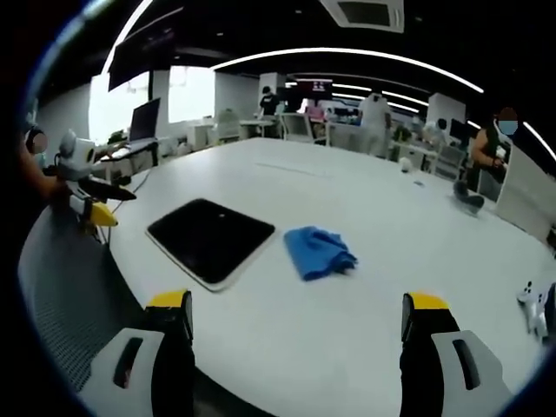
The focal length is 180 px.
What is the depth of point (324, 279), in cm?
23.6
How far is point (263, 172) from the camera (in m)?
0.607
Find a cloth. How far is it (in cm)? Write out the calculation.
Pixel: (318, 252)
Edges: (290, 257), (346, 244)
Span in pixels = √((346 − 290)² + (257 − 244)²) = 57 px
Actual span ≈ 8.5 cm
Depth = focal length × actual span / span in pixels = 180 × 8.5 / 57 = 26.8 cm
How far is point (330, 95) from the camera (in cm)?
240.7
